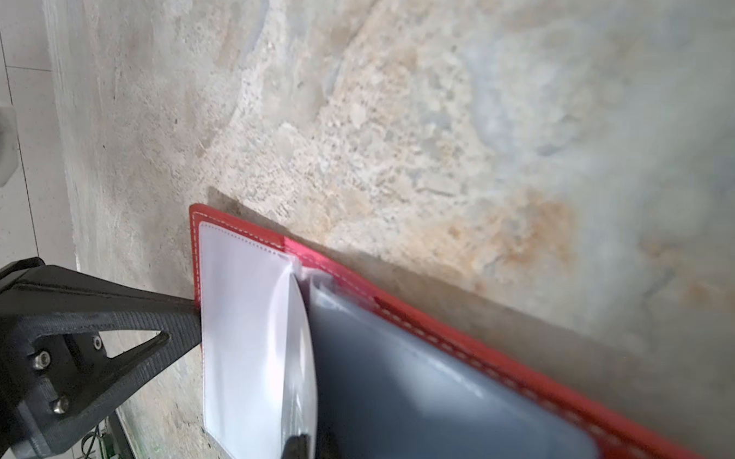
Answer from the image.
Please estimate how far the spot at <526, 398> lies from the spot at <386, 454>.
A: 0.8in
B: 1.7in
B
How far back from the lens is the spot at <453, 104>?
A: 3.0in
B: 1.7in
A
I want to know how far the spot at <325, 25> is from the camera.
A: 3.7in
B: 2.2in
A
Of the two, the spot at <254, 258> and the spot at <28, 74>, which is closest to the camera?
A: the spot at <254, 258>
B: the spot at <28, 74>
A
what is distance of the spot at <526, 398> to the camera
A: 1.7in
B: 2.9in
B
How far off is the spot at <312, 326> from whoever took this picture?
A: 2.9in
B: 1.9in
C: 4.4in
C
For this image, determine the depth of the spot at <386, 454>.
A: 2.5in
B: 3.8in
B
